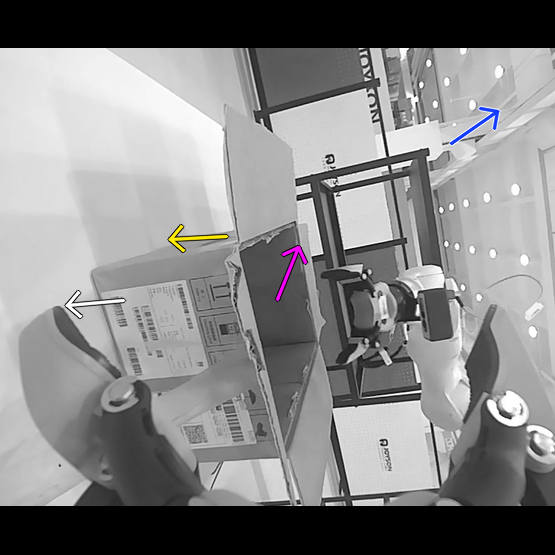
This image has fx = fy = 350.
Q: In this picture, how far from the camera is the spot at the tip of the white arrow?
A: 0.34 m from the camera.
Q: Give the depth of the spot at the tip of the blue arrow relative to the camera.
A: Approximately 4.31 m.
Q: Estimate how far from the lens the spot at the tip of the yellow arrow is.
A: It's about 0.52 m away.
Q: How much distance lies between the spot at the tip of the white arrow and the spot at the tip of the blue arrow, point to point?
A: ~5.54 m
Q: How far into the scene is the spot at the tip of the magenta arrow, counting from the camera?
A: I'd say 0.61 m.
